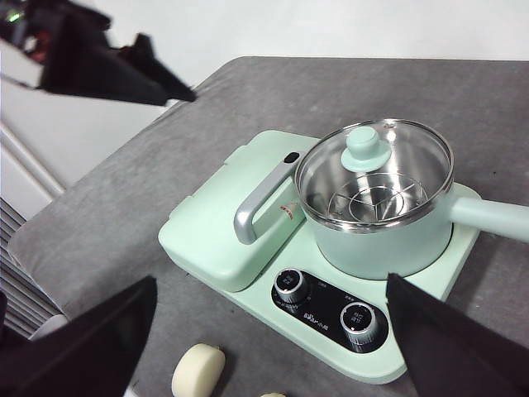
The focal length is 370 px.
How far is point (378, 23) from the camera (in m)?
0.770
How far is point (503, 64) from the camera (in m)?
0.656
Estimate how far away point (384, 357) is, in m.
0.334
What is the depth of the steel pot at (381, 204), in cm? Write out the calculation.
Actual size ≈ 15.8 cm
Edges: (390, 119), (430, 263)
Size in pixels = sqrt((430 - 390)^2 + (263 - 119)^2) = 149 px
Distance from the camera = focal length * actual size / size in pixels = 370 * 15.8 / 149 = 39.2 cm
